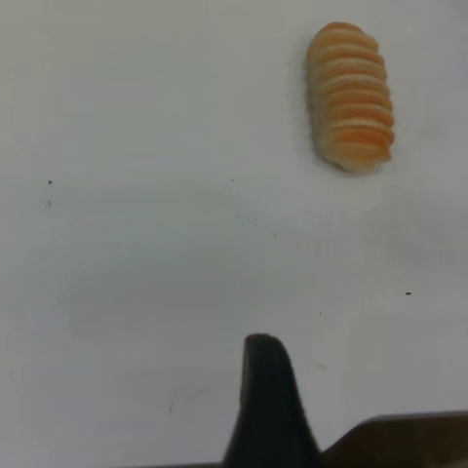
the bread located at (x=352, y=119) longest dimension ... 13.6cm.
